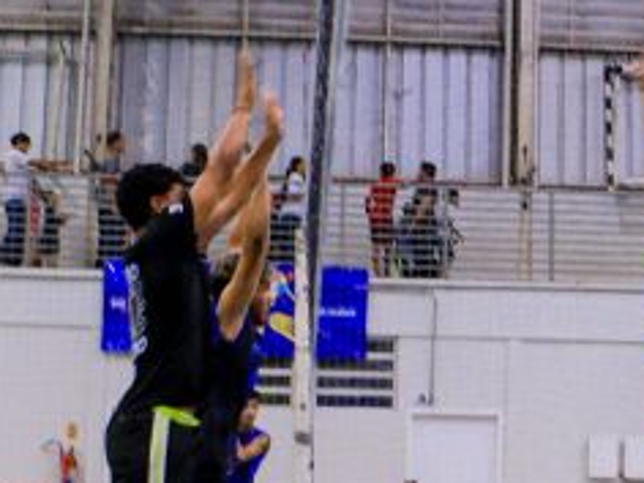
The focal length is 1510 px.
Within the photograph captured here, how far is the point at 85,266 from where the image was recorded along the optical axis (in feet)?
71.9

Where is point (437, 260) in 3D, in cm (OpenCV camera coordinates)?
(164, 27, 2131)

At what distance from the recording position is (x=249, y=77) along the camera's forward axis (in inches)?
251

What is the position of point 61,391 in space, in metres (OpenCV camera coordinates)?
(-3.50, 2.04, 20.81)

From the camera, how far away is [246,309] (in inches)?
268

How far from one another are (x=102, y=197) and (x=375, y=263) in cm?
399

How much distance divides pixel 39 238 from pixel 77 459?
3.25 metres

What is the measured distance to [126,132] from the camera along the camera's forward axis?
1003 inches

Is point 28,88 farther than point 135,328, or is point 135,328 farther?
point 28,88

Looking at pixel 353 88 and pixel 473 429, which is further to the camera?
pixel 353 88

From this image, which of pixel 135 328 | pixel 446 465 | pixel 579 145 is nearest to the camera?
pixel 135 328

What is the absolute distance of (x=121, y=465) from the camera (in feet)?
19.9

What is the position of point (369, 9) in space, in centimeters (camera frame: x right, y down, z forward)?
(82, -389, 2557)

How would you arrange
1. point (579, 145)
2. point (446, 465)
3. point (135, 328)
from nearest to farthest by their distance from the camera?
point (135, 328), point (446, 465), point (579, 145)

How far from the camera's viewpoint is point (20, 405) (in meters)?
20.8

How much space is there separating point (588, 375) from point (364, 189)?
505 centimetres

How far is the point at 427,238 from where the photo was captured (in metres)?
21.3

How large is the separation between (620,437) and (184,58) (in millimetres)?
10016

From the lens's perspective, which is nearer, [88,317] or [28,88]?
[88,317]

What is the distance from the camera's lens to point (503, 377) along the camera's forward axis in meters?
20.7

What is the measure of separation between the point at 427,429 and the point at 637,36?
864cm

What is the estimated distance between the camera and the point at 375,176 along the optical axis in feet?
81.6

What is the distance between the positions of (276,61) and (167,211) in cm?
1965
